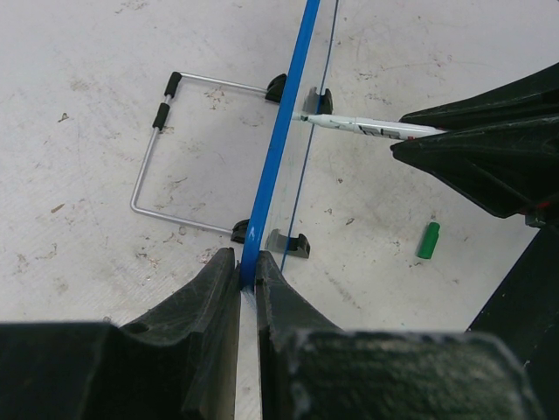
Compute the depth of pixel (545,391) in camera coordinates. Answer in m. 0.376 m
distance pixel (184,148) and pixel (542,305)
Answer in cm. 40.4 cm
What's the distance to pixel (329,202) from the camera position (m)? 0.390 m
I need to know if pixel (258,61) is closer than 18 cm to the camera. no
